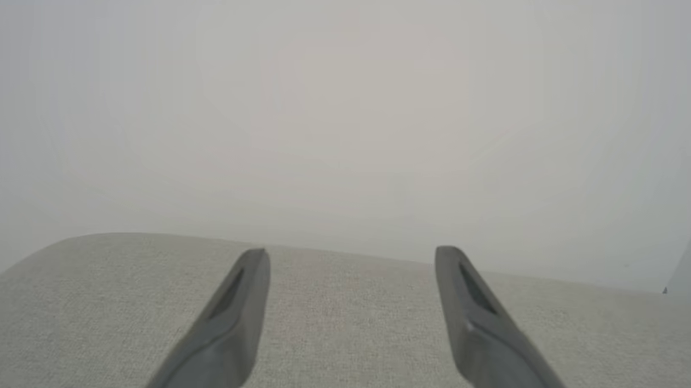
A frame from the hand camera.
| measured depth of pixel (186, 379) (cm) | 6.9 |
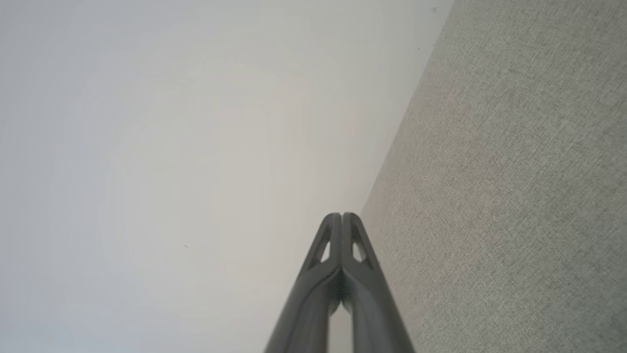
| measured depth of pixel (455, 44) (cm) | 28.8 |
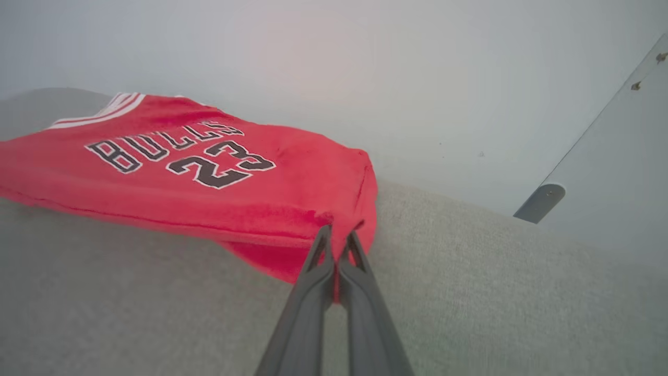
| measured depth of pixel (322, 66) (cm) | 39.2 |
